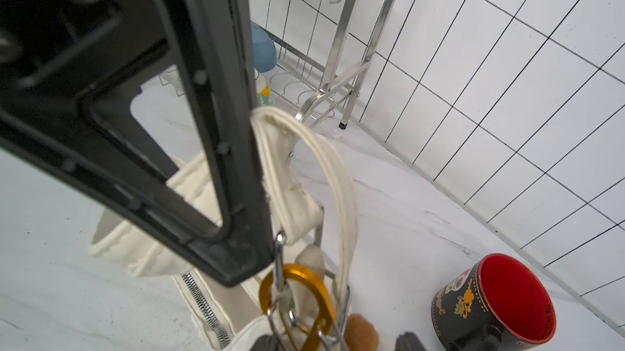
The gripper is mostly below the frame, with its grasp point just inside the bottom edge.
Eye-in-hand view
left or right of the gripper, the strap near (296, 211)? From what I can see, left.
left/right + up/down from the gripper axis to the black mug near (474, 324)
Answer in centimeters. It's 16.4 centimeters to the right and 21.8 centimeters down in the gripper's frame.
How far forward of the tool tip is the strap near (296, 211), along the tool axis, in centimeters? That'd be 1.0 centimeters.
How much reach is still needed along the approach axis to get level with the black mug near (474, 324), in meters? About 0.187 meters along the axis.
